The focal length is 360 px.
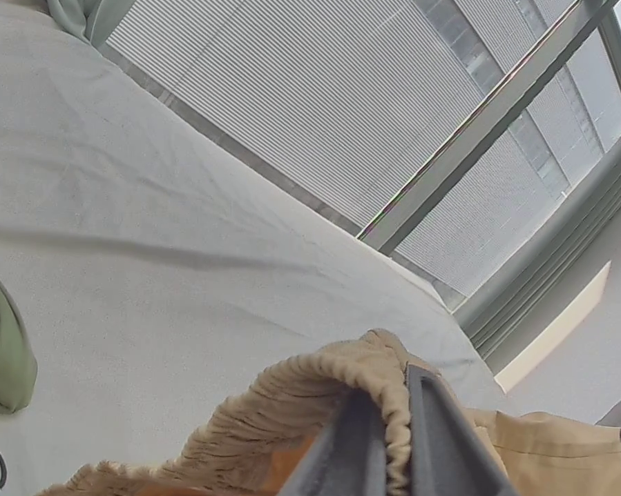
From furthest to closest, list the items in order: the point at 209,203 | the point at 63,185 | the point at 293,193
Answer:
the point at 293,193 → the point at 209,203 → the point at 63,185

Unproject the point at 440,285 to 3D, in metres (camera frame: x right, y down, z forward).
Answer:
(0.654, 0.204, 1.764)

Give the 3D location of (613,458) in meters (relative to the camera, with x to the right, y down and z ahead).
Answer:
(0.239, 0.195, 0.217)

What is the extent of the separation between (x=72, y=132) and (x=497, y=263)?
1916 millimetres

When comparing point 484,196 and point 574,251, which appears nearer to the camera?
point 484,196

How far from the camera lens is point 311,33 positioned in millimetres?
1092

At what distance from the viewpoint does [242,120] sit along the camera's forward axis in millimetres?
1225

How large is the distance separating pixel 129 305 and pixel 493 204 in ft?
5.201

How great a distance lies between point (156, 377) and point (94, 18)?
98.6cm

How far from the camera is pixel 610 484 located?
0.208 meters

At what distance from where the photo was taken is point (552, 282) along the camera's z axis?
1.805 meters

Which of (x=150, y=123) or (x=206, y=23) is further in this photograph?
(x=206, y=23)

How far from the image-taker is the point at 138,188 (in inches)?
24.96

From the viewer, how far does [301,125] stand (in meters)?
1.285

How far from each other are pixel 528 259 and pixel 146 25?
196.9 centimetres

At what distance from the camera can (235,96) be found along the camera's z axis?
1173 mm

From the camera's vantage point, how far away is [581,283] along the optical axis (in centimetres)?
174.1

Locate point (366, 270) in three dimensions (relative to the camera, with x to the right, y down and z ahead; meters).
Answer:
(0.186, 0.077, 1.209)

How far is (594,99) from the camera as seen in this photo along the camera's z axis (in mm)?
1373

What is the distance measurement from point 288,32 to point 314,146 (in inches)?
17.13

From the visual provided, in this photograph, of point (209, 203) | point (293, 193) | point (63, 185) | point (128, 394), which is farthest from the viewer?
point (293, 193)

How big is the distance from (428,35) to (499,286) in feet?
4.325

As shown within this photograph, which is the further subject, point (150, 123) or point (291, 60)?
point (291, 60)
